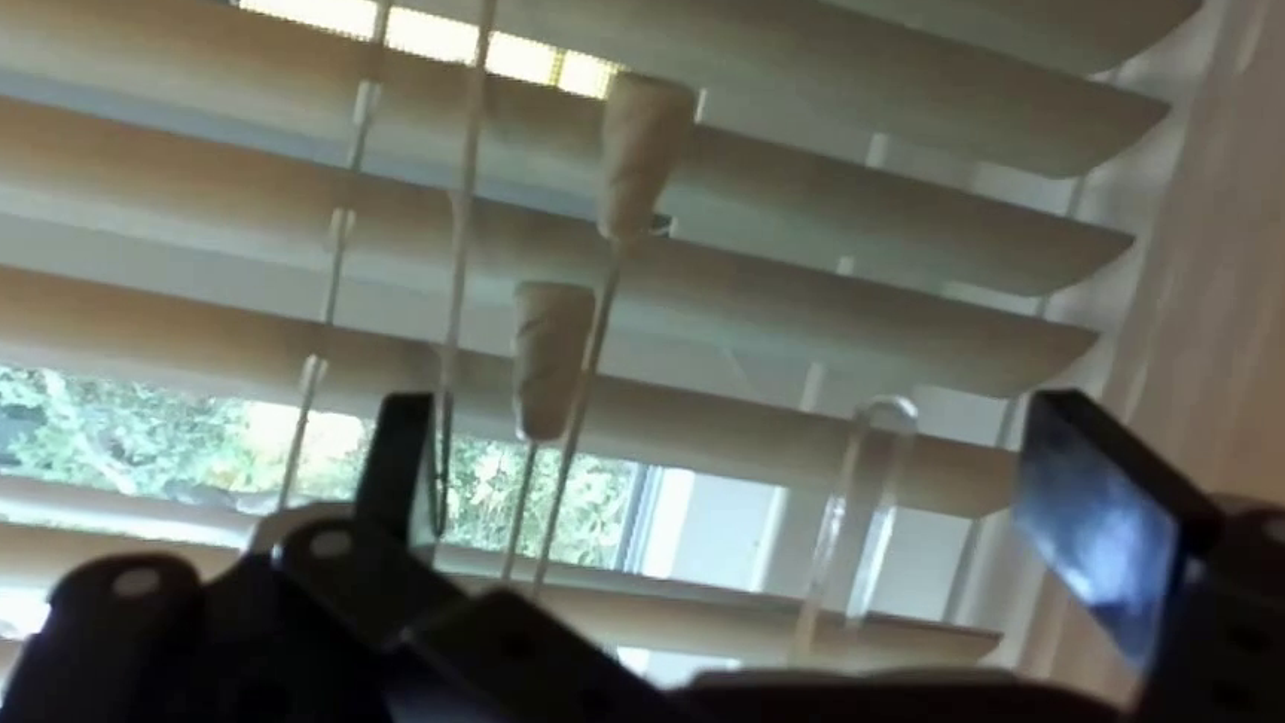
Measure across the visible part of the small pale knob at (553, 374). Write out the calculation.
Real span ≈ 2.6 cm
Endpoints: (552, 441), (555, 283)
Apparent span = √((555 − 552)² + (441 − 283)²) = 158 px
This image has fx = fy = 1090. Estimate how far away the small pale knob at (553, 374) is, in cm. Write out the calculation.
Distance = focal length × real span / apparent span = 1090 × 2.6 / 158 = 17.9 cm
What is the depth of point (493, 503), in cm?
18.8
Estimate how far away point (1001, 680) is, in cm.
9.8
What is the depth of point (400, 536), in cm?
12.4
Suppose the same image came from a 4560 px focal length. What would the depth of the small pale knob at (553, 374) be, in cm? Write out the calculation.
Distance = focal length × real span / apparent span = 4560 × 2.6 / 158 = 75.0 cm
